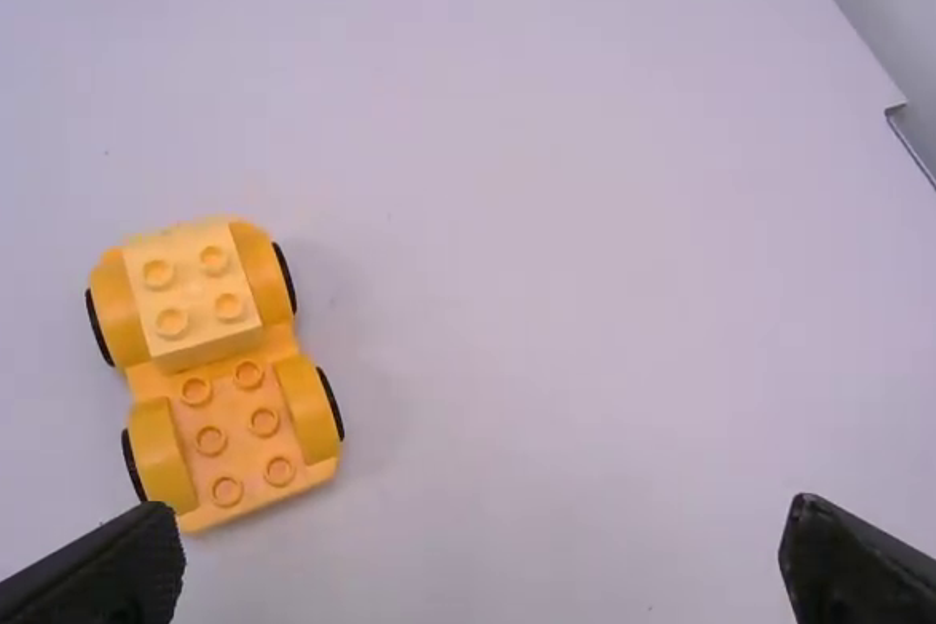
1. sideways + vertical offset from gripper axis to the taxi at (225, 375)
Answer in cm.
It's 7.9 centimeters left and 3.2 centimeters down.
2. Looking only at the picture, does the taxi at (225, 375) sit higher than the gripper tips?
Yes.
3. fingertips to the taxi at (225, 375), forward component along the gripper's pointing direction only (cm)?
Approx. 9.5 centimeters.
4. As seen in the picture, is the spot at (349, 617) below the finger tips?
Yes.
